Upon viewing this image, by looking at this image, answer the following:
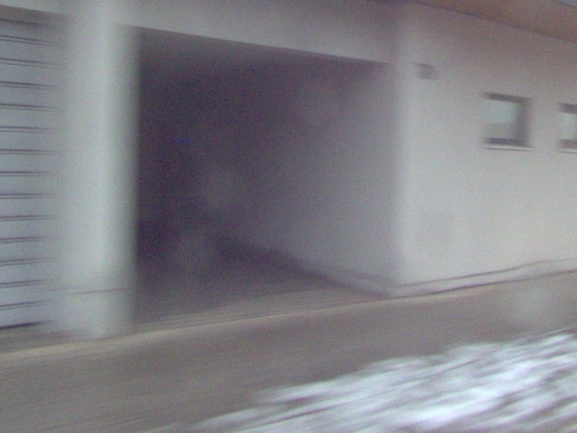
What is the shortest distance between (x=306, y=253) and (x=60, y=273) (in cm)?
393

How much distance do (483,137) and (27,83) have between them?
197 inches

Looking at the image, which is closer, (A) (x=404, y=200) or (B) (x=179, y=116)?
(A) (x=404, y=200)

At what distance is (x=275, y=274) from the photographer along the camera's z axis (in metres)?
8.30

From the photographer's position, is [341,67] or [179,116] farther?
[179,116]

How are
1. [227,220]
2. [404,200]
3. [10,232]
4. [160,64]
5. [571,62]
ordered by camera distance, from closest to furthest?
1. [10,232]
2. [404,200]
3. [571,62]
4. [160,64]
5. [227,220]

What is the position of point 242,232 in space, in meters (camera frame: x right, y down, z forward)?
(-0.68, 0.23, 10.47)

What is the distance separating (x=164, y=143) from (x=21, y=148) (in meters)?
7.81

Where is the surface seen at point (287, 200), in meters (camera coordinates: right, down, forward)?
(0.00, -0.21, 9.32)

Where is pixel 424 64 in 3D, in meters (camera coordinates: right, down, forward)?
(1.47, -1.57, 7.25)

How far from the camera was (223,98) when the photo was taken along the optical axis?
434 inches

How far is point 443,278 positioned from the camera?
24.9 ft

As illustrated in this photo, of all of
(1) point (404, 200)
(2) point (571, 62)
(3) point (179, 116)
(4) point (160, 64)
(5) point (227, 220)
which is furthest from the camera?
(3) point (179, 116)

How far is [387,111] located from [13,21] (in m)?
3.79

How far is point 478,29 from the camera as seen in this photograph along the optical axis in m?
7.75

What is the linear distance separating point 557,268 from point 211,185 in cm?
555

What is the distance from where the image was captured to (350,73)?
7.96 meters

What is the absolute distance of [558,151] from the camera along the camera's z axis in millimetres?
8974

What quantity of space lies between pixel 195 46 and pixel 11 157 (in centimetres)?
338

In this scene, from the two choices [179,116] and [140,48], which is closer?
[140,48]

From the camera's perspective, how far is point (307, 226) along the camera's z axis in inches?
349

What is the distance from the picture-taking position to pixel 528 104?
28.0 feet

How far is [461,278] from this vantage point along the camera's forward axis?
776 centimetres
